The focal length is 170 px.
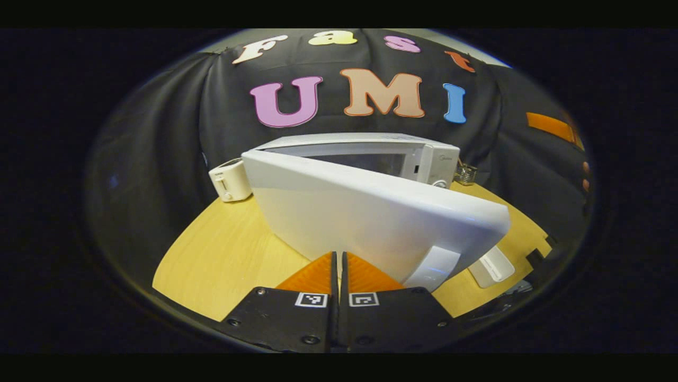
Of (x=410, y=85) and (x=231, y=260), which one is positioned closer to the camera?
(x=231, y=260)

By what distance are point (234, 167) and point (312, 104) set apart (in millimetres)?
385

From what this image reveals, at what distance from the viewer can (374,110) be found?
1.874 feet

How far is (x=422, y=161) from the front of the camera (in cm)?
28.5

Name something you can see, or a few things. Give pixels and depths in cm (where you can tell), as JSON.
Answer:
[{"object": "wooden table", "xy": [222, 254], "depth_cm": 29.6}, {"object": "microwave door", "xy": [371, 222], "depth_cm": 13.1}, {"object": "empty white tray", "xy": [492, 267]}, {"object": "microwave oven", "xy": [424, 154], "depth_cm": 27.5}, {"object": "toaster", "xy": [229, 181], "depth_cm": 48.0}]

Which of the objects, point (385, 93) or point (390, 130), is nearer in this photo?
point (385, 93)

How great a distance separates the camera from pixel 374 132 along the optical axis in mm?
627

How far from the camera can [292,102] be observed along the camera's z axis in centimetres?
54.9

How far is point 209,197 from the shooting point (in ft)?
2.244

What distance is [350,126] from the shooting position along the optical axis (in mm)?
613

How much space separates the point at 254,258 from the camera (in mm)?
295

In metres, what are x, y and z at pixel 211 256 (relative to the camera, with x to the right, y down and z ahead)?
(-0.294, 0.163, 0.286)

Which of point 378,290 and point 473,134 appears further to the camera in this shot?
point 473,134

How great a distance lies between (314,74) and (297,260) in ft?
2.234

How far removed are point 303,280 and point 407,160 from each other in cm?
28.1

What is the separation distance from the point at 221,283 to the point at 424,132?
874mm

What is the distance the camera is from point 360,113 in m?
0.577

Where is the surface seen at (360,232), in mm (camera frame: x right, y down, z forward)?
(20, 38, 145)
